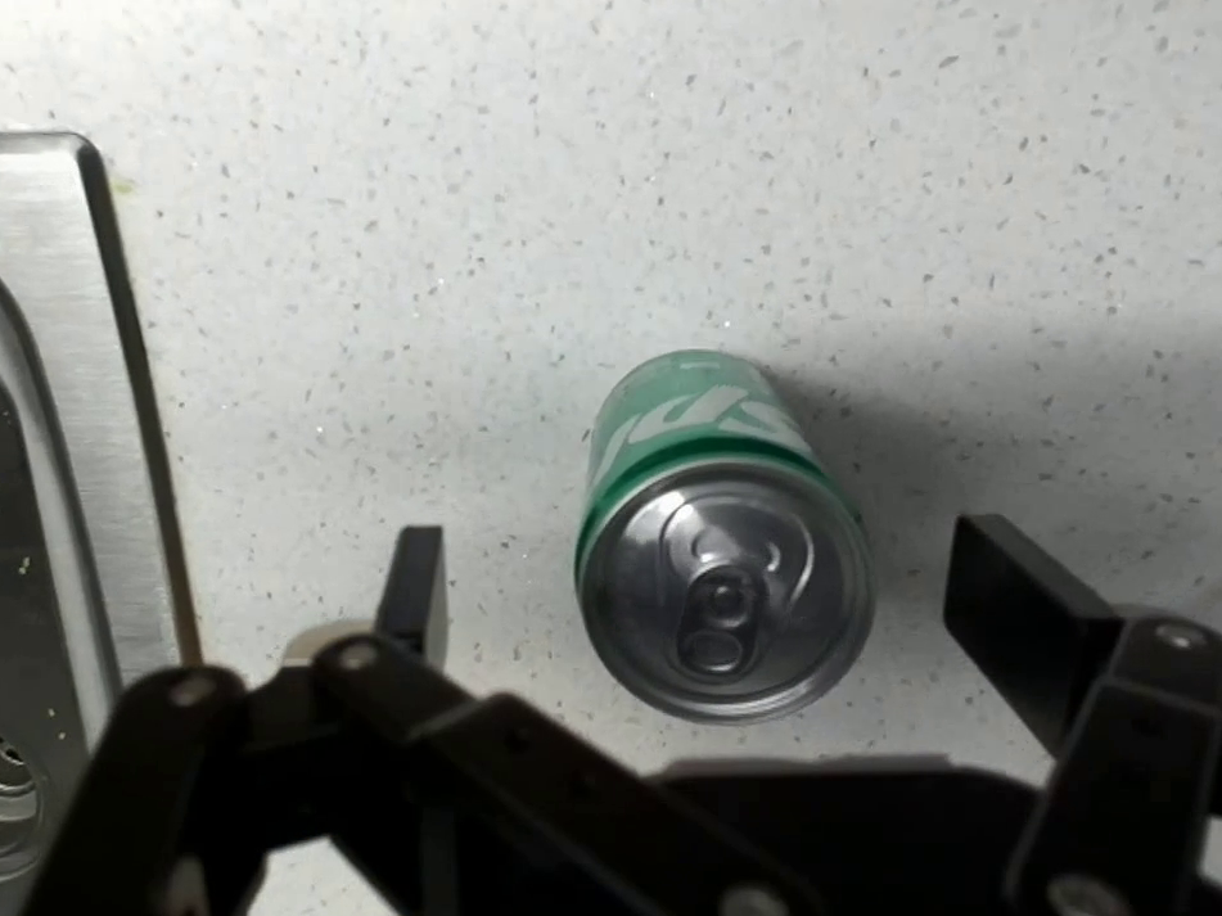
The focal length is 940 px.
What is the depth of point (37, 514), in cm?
29.6
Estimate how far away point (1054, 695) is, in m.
0.131
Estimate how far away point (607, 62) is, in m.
0.250
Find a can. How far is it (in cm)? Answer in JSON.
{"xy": [721, 544], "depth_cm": 17.8}
